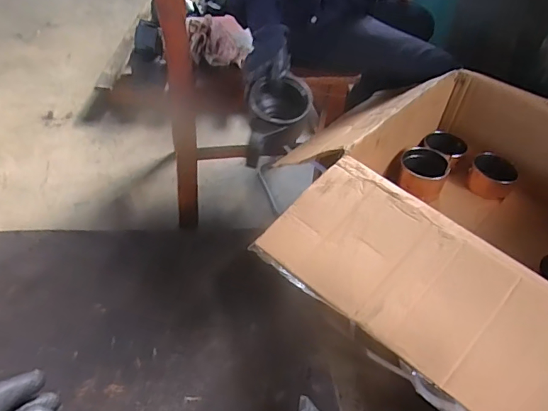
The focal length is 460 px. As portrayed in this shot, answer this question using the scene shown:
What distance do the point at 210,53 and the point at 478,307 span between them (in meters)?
0.808

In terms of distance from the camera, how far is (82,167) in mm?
1497

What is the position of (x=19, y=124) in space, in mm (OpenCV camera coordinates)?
(-940, -300, 1693)

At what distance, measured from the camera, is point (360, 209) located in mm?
749

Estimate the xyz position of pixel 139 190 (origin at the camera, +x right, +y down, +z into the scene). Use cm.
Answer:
(-42.4, -4.6, 144.2)

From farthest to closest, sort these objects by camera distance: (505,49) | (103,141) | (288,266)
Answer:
(103,141) > (505,49) > (288,266)

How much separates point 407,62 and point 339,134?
0.317m

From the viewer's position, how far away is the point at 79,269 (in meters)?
0.997

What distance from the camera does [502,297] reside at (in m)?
0.635

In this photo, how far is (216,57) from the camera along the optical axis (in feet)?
3.547

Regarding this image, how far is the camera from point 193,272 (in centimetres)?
103.0

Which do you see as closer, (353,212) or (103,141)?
(353,212)

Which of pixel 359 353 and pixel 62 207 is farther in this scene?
pixel 62 207

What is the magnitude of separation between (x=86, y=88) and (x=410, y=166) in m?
1.525

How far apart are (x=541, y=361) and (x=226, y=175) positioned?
1094 millimetres

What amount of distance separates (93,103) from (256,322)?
1.269m

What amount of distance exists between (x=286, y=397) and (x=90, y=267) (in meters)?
0.513

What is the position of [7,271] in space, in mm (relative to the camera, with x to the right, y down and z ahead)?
(-564, 139, 970)

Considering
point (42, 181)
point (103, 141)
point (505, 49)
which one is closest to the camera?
point (505, 49)

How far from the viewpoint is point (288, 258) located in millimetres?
715

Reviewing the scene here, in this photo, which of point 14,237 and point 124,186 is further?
point 124,186

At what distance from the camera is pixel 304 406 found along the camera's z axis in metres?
0.751

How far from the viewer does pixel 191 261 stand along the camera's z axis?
1.052m
